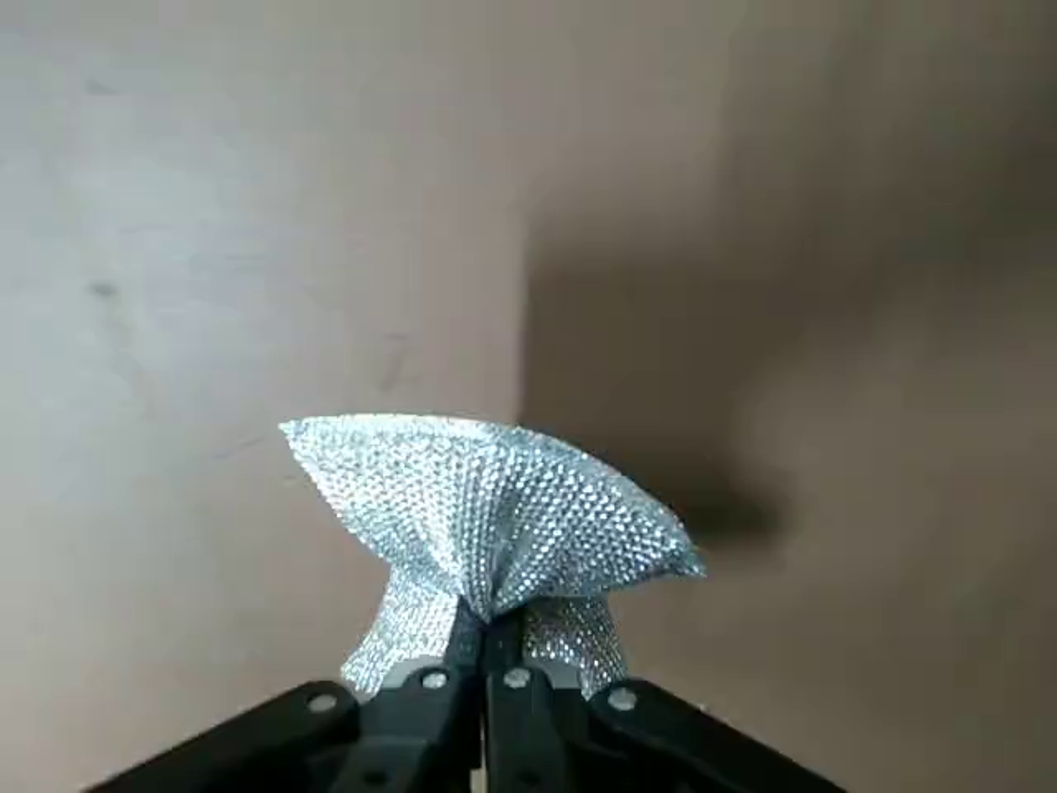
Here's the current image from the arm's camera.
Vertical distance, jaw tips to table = 6.1 cm
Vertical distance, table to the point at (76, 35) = 0.0 cm
